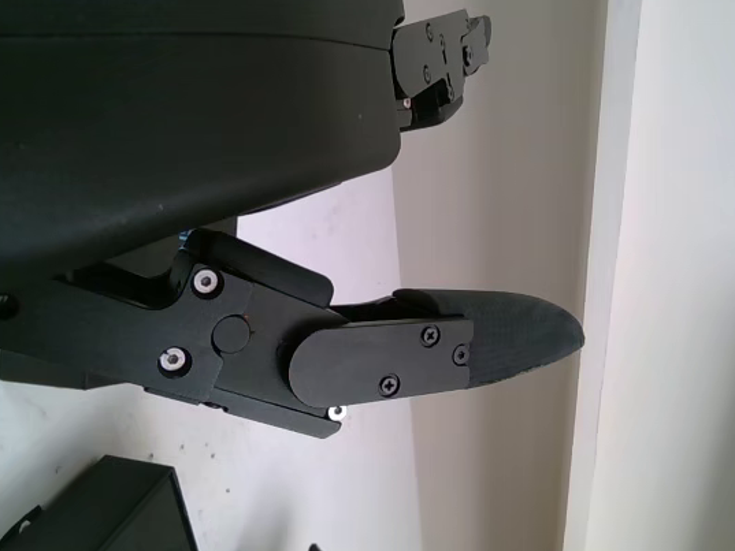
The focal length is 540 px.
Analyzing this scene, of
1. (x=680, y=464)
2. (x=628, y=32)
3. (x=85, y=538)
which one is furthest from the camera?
(x=680, y=464)

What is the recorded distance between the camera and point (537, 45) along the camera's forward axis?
503 millimetres

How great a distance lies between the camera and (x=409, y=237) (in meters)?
0.611

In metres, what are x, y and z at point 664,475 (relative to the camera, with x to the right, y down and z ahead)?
(0.358, 0.241, 0.652)

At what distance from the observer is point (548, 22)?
1.614ft

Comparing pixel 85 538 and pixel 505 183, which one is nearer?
pixel 85 538

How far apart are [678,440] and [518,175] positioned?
36.6 cm

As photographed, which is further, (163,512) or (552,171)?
(552,171)

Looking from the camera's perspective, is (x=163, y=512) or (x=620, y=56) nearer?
(x=163, y=512)

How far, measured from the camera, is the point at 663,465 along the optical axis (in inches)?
25.43

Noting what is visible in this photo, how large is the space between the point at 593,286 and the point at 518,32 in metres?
0.258

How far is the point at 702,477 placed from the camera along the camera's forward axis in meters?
0.644

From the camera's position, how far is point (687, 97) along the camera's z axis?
48.1 centimetres

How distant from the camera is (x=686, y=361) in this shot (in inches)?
23.01

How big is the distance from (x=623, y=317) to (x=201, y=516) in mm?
465

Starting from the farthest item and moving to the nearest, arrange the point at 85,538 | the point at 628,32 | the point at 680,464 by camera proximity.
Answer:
the point at 680,464 > the point at 628,32 > the point at 85,538

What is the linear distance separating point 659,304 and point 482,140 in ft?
0.822

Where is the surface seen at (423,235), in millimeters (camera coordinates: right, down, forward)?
(63, -45, 608)

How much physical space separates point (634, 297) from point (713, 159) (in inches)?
5.95

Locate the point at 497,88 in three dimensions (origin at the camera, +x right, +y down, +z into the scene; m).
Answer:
(0.127, -0.184, 0.528)

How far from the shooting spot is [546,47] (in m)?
0.501

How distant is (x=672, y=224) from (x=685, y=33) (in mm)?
173

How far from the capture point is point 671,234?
53.2 centimetres
